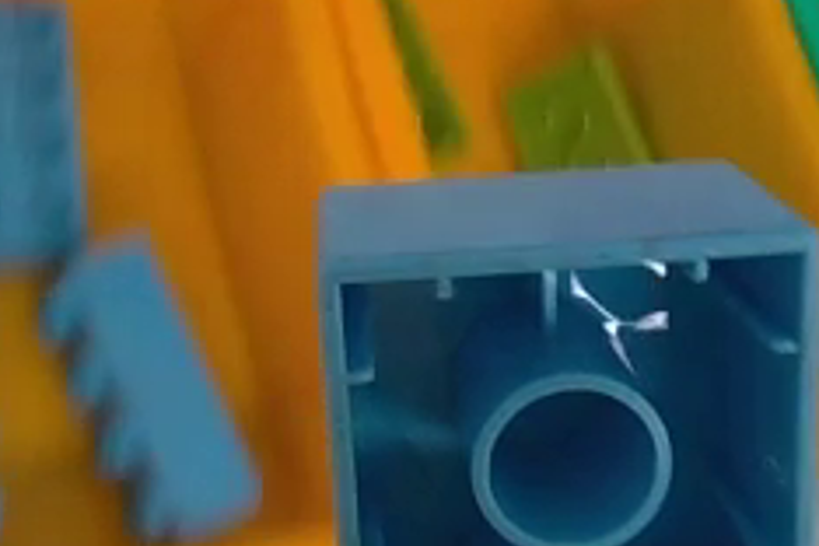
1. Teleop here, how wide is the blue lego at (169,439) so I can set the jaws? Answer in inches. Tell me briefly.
1.1 in, roughly.
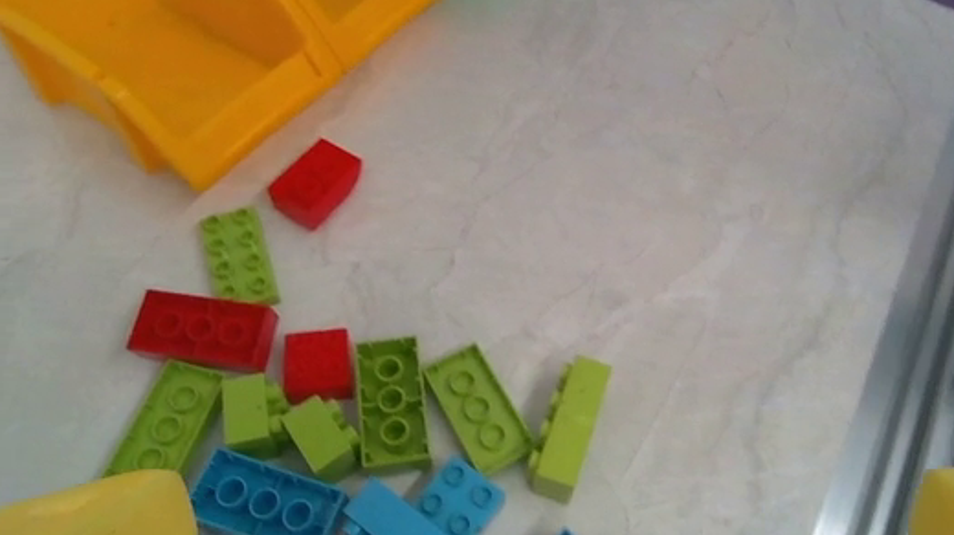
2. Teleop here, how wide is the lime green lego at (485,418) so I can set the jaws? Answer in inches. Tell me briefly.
1.2 in, roughly.
